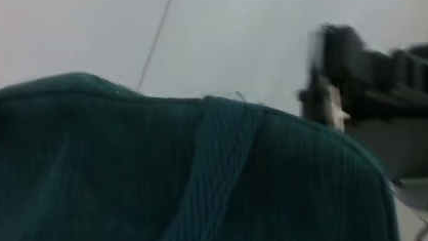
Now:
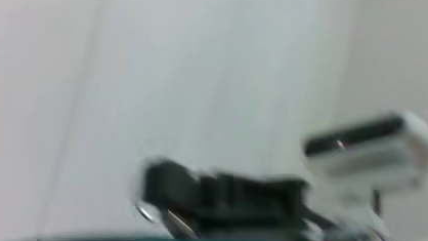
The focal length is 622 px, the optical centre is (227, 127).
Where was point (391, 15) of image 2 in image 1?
out of view
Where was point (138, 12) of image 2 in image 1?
out of view
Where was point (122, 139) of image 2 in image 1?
[201, 77]
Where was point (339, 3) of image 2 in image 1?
out of view
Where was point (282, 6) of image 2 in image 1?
out of view
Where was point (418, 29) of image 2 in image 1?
out of view
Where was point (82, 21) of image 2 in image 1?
out of view
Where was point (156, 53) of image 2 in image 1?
out of view
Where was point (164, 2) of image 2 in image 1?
out of view
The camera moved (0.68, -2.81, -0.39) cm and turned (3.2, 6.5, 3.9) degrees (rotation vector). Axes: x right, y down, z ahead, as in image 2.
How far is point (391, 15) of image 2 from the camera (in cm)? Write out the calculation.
Match in image 1: out of view, so can't triangulate
Depth by eye ≈ 153.9 cm
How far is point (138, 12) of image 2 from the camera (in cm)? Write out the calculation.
Match in image 1: out of view, so can't triangulate
Depth by eye ≈ 72.5 cm
